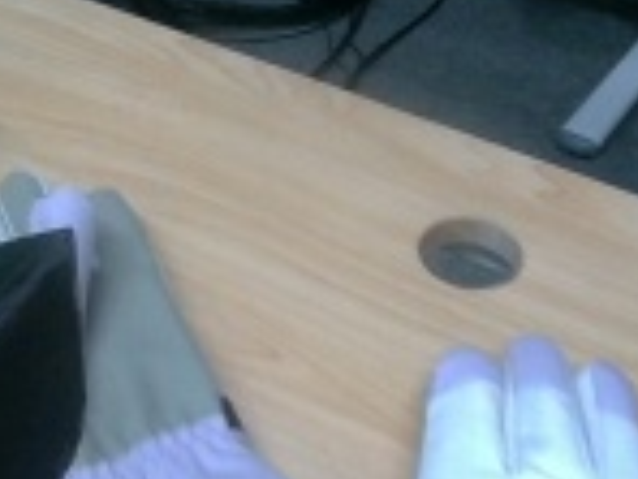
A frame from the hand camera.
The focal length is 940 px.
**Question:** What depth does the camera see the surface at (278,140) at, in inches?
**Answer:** Approx. 20.0 inches

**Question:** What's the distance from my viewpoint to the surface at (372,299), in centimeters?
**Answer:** Approx. 42.4 centimeters

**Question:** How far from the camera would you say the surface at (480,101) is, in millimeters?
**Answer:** Approx. 1621 millimeters

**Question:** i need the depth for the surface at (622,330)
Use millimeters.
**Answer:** Approx. 413 millimeters

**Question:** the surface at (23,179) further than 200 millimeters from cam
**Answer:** Yes

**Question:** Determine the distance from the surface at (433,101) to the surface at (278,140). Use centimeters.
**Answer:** Approx. 114.5 centimeters

